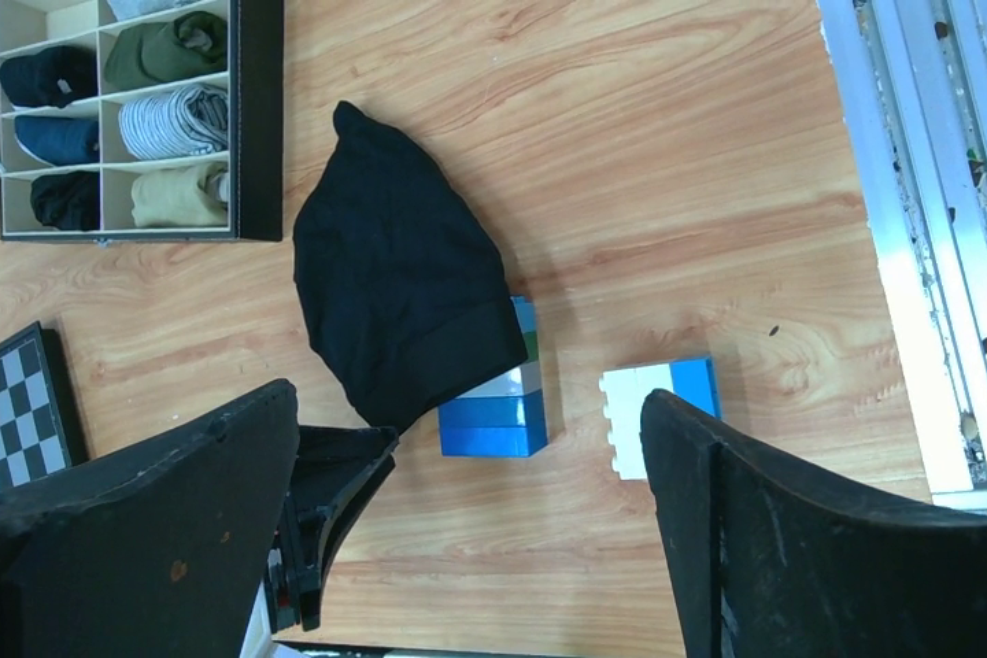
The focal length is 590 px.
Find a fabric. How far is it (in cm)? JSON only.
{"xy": [47, 78], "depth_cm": 51.7}
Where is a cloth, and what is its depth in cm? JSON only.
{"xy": [410, 318], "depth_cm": 38.3}
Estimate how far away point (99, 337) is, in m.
0.61
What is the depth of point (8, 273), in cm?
67.6
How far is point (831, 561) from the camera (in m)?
0.06
